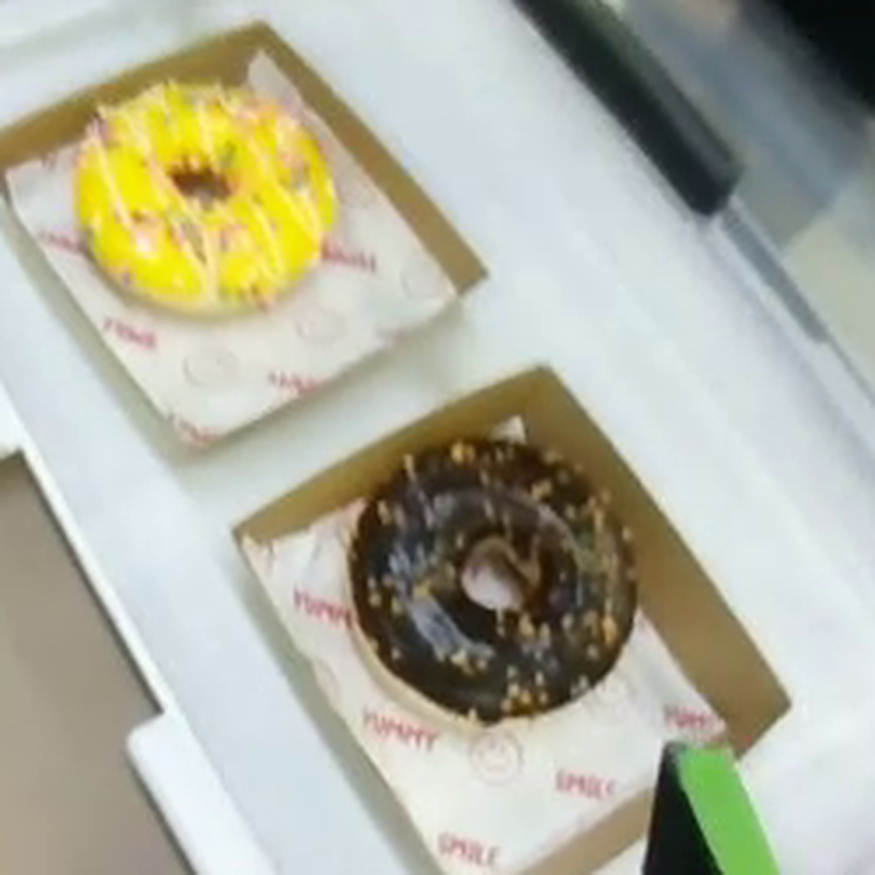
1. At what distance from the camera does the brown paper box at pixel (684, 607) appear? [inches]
15.8 in
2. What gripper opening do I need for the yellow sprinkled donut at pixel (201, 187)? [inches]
3.6 in
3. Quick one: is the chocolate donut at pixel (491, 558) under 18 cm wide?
yes
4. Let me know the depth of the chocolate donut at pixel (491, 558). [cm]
39.0 cm
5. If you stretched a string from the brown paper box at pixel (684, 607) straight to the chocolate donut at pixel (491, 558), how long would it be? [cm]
7.0 cm
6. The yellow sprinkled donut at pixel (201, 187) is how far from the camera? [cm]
44.9 cm
